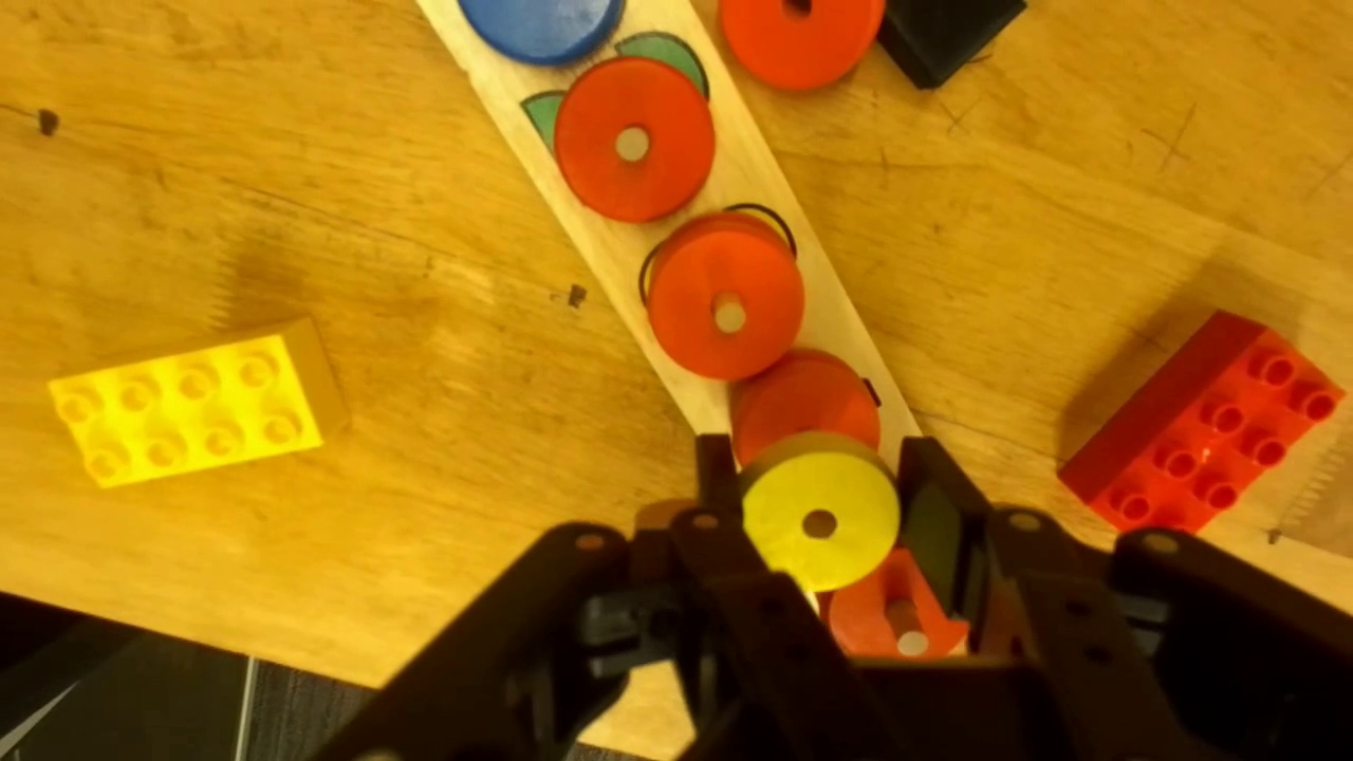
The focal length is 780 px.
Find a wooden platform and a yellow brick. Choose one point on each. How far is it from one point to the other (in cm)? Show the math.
Wooden platform: at (593, 227), depth ≈ 19.6 cm
Yellow brick: at (196, 407), depth ≈ 20.1 cm
Offset in the image plane ≈ 11.3 cm
Depth offset = 20.1 - 19.6 = 0.5 cm
Distance = sqrt(offset in the image plane^2 + depth offset^2) = sqrt(11.3^2 + 0.5^2) = 11.3 cm
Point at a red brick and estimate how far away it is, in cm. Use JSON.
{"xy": [1205, 422], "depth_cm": 20.2}
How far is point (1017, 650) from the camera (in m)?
0.101
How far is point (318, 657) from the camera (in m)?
0.254
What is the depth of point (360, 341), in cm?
21.6
